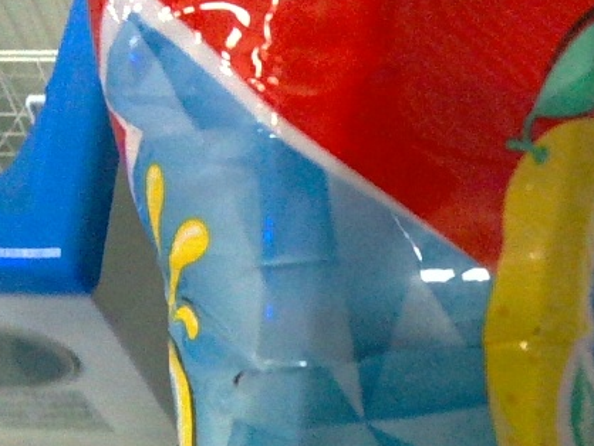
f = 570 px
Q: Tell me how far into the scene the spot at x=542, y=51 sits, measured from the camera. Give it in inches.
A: 2.5 inches
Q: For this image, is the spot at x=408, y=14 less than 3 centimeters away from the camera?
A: no
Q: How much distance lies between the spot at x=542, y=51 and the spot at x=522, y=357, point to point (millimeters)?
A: 35 millimeters
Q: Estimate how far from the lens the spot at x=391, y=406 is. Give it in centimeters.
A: 6.1 centimeters
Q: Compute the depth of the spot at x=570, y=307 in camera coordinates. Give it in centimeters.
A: 6.6 centimeters
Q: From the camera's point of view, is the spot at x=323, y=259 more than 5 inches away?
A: no
